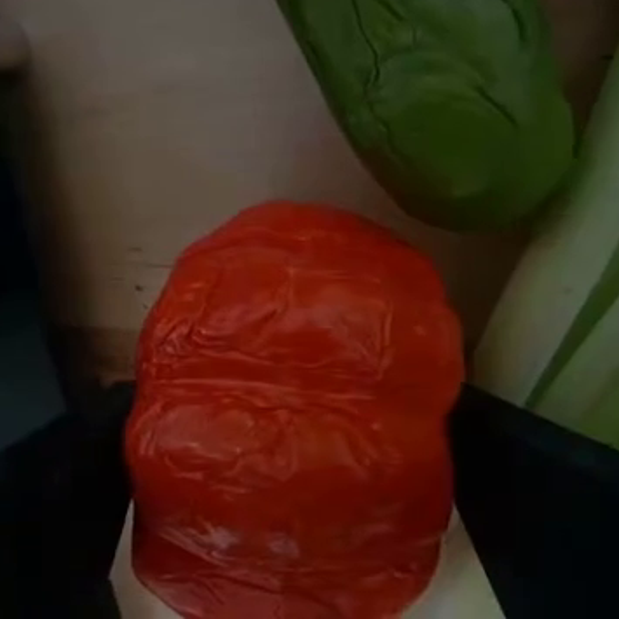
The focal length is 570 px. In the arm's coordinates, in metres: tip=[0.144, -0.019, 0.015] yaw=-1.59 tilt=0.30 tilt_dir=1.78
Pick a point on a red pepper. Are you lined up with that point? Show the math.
Red pepper: at (290, 435)
Spot straight below the gripper: (293, 408)
Error right in the image ≈ 0.005 m
Error up in the image ≈ 0.013 m (as if seen from straight overhead; perspective puts the point's pixel below the landing spot)
Image right, in the arm's axes = (cos(yaw), sin(yaw)) = (cos(-1.59), sin(-1.59)) = (-0.019, -1.000)
Image up, in the arm's axes = (-sin(yaw), cos(yaw)) = (1.000, -0.019)
Move = error right × image right + error up × image up = 0.005 × (-0.019, -1.000) + 0.013 × (1.000, -0.019) = (0.013, -0.005) m
Target = tip + move = (0.144, -0.019) + (0.013, -0.005) = (0.157, -0.024) m
Length of the move = √(0.013² + (-0.005)²) = 0.014 m
Lined up (within 0.02 m)? 0.014 < 0.02, so yes
